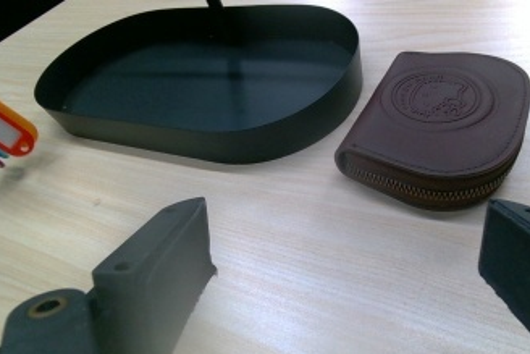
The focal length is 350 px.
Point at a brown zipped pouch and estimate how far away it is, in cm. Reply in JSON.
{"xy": [443, 123], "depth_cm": 18.2}
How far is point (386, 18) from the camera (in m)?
0.311
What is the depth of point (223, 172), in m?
0.231
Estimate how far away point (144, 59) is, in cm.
35.7
